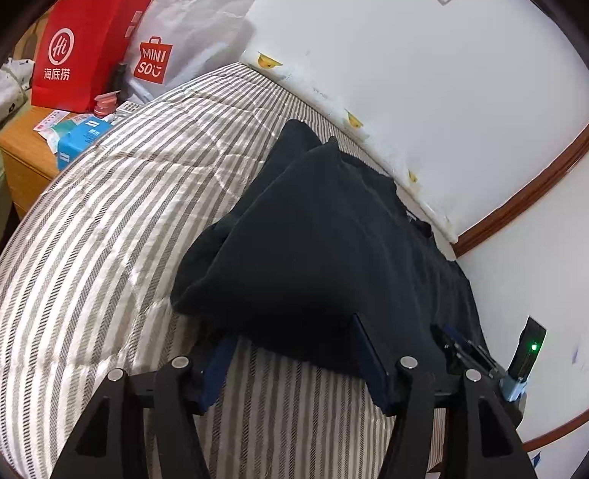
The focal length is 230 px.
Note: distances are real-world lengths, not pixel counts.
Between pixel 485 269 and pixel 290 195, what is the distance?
3.172 ft

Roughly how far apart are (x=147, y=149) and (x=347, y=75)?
1.669 ft

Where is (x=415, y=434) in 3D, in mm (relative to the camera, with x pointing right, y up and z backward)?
(32, -50, -39)

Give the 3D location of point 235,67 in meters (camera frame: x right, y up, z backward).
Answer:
(-0.113, 0.341, -0.360)

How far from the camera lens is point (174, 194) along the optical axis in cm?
14.2

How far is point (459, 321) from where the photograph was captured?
0.30 metres

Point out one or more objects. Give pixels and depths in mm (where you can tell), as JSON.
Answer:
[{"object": "striped bed", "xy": [107, 221], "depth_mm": 102}, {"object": "white bag", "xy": [172, 42]}]

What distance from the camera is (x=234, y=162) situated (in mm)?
201

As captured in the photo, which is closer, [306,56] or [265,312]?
[265,312]

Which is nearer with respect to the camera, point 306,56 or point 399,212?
point 399,212

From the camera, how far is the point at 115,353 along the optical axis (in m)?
0.07

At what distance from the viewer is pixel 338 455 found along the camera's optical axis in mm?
106

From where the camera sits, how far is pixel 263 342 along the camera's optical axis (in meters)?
0.11

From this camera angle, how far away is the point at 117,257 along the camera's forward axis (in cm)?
9.7

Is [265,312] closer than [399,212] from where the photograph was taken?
Yes

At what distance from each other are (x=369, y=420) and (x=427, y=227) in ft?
1.40

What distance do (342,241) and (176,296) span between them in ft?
0.33

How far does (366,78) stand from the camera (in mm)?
457
